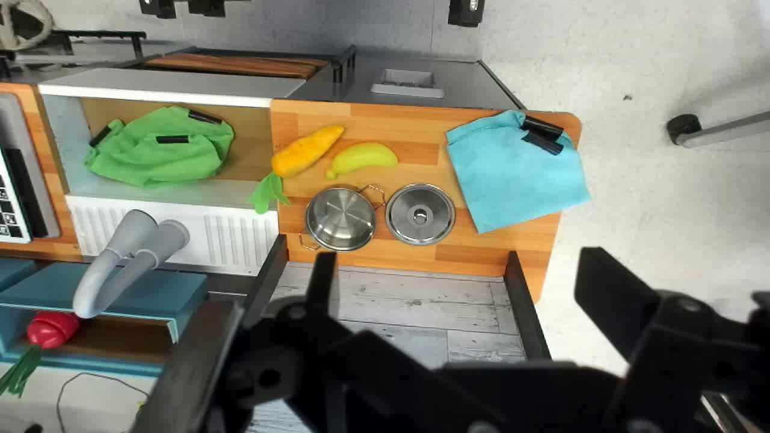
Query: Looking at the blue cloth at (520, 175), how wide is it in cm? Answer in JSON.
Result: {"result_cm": 14.5}
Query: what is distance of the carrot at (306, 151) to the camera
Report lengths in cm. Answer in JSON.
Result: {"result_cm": 55.6}
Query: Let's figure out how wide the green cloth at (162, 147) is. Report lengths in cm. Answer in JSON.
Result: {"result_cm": 11.1}
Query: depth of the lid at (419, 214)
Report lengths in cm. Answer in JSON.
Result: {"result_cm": 61.0}
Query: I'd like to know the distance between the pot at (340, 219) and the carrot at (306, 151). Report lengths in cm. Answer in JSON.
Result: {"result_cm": 11.4}
